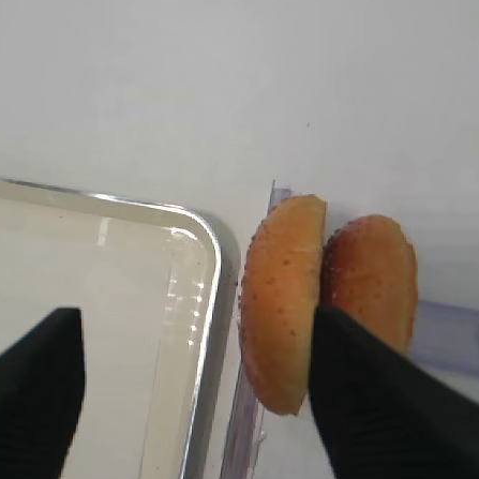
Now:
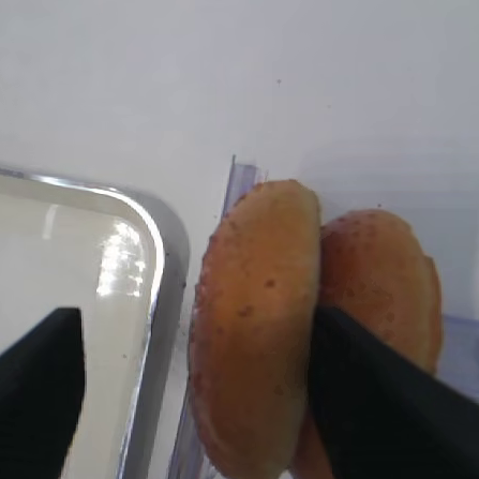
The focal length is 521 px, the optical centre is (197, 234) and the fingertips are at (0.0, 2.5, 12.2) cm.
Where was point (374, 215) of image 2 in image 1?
[371, 218]
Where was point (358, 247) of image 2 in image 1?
[359, 239]
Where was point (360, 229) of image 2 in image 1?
[361, 227]
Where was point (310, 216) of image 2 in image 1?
[317, 217]
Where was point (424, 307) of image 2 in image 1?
[404, 274]
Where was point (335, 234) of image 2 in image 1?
[344, 232]
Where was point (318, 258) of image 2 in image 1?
[321, 245]
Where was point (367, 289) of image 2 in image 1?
[364, 267]
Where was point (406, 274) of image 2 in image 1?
[391, 254]
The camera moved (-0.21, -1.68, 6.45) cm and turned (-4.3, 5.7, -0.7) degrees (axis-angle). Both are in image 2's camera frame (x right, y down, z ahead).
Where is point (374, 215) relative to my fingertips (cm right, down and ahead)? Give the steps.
In image 1: (371, 218)
Lens distortion: small
Corrected for the turn = (371, 218) rotated by (4.3, -5.7, 0.7) degrees = (316, 181)
Shift in x = 316 - 374 = -58 px
Pixels from centre = 316 - 197 = 119 px
Depth = (focal length * move right - pixels from centre * move ahead) / shift = (521 * (-0.21) - 119 * 6.45) / (-58) = (-109.41 - 767.55) / (-58) = -876.96 / (-58) = 15.1 cm
Right of the camera = (x - centre x) * depth / focal length = (374 - 197) * 15.1 / 521 = 5.1 cm
Down from the camera = (y - centre y) * depth / focal length = (215 - 234) * 15.1 / 521 = -0.6 cm
From the fingertips = (right, down, depth) - fingertips = (5.1, -0.6, 15.1) - (0.0, 2.5, 12.2) = (5.1, -3.1, 2.9) cm
If I closed now, would that point be between the fingertips? no
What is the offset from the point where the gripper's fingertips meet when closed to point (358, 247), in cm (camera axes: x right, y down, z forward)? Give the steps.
In image 1: (359, 239)
Lens distortion: small
Corrected for the turn = (359, 239) rotated by (4.3, -5.7, 0.7) degrees = (304, 202)
Shift in x = 304 - 358 = -54 px
Pixels from centre = 304 - 197 = 107 px
Depth = (focal length * move right - pixels from centre * move ahead) / shift = (521 * (-0.21) - 107 * 6.45) / (-54) = (-109.41 - 690.15) / (-54) = -799.56 / (-54) = 14.8 cm
Right of the camera = (x - centre x) * depth / focal length = (358 - 197) * 14.8 / 521 = 4.6 cm
Down from the camera = (y - centre y) * depth / focal length = (247 - 234) * 14.8 / 521 = 0.4 cm
From the fingertips = (right, down, depth) - fingertips = (4.6, 0.4, 14.8) - (0.0, 2.5, 12.2) = (4.6, -2.1, 2.6) cm
If I closed now, would that point be between the fingertips? no
